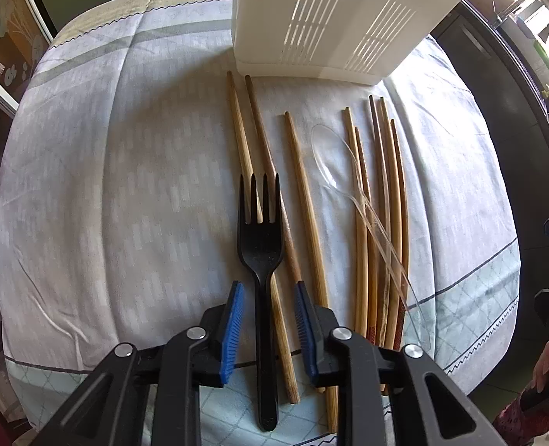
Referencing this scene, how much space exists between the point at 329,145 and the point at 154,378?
0.167 metres

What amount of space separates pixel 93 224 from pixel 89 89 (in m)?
0.126

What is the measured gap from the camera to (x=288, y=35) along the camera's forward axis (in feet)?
0.389

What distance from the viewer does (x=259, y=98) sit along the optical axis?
0.158 metres

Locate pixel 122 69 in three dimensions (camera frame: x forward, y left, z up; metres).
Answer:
(0.143, 0.129, 0.135)

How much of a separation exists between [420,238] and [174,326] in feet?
0.612

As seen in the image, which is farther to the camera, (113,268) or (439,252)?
(439,252)

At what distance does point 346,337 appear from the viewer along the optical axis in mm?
75

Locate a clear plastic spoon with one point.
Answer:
(351, 193)

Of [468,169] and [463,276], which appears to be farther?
[468,169]

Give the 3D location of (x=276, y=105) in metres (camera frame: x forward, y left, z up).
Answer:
(0.159, -0.002, 0.085)

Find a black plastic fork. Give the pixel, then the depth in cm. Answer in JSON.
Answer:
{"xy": [261, 248], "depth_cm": 12.9}

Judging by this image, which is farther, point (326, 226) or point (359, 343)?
point (326, 226)

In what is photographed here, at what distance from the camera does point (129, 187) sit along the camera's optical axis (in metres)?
0.131

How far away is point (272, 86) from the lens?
16.2cm

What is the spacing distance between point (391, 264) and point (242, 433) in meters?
0.159

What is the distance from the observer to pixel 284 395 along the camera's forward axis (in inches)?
4.99

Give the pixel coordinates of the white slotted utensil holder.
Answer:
(331, 27)

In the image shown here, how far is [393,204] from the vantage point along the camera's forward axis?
0.527ft

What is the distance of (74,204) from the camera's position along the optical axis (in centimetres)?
12.1
